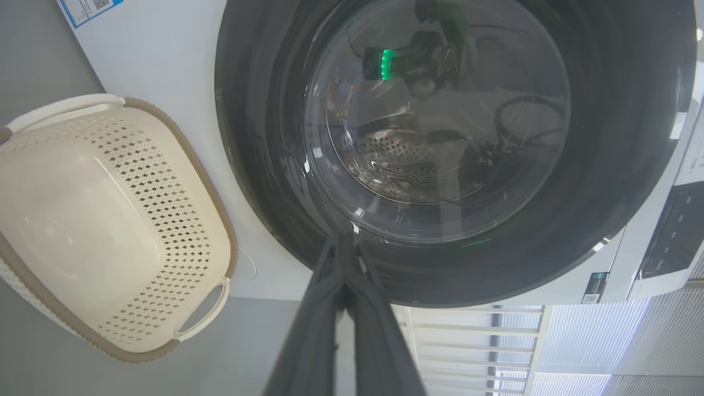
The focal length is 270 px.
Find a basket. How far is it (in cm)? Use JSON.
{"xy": [118, 243], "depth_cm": 39.6}
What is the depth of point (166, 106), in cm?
36.2
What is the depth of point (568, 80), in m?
0.246
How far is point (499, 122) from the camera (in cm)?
28.9
